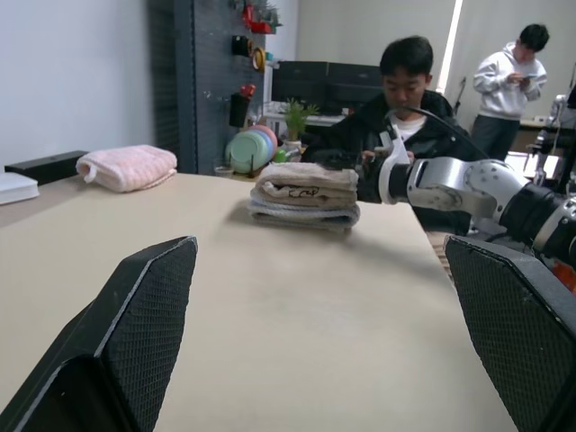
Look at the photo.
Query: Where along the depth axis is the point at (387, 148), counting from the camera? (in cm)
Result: It's about 51.1 cm away.
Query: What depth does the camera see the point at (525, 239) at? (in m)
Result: 0.382 m.
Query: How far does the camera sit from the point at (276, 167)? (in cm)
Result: Estimated at 55.8 cm.
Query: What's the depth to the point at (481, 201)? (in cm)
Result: Maybe 40.7 cm.
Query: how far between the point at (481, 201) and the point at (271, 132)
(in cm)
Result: I'd say 118.7 cm.
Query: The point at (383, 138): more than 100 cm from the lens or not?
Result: no
